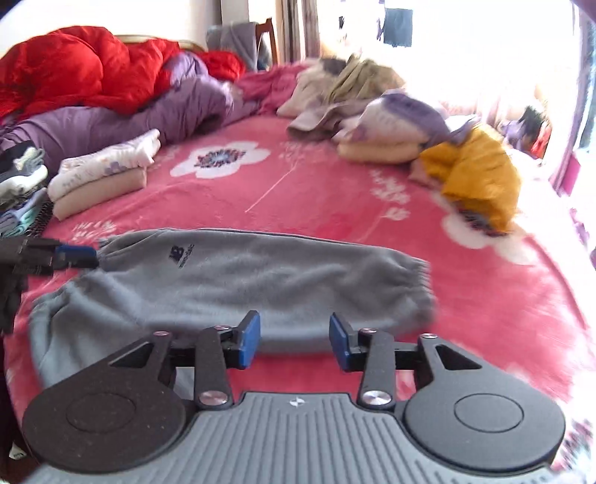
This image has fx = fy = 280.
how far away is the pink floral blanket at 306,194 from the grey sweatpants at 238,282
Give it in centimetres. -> 23.0 cm
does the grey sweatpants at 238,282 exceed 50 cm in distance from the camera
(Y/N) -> N
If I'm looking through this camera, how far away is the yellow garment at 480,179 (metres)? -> 0.383 m
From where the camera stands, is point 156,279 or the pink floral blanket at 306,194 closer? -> Point 156,279
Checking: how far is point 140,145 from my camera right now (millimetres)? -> 531 mm
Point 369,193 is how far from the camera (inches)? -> 19.0 in
